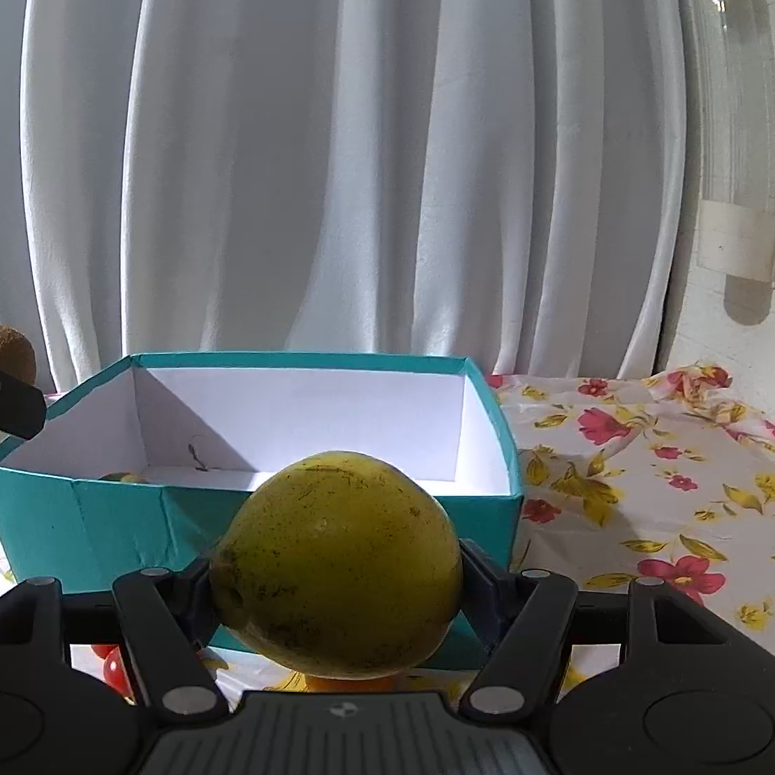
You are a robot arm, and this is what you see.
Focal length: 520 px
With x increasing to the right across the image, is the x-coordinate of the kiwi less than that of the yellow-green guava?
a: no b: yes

b: yes

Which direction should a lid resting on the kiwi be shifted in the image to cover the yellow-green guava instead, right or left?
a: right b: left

a: right

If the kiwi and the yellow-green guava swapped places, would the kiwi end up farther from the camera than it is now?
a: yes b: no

b: no

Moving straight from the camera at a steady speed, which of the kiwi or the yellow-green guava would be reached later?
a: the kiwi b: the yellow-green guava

a: the kiwi

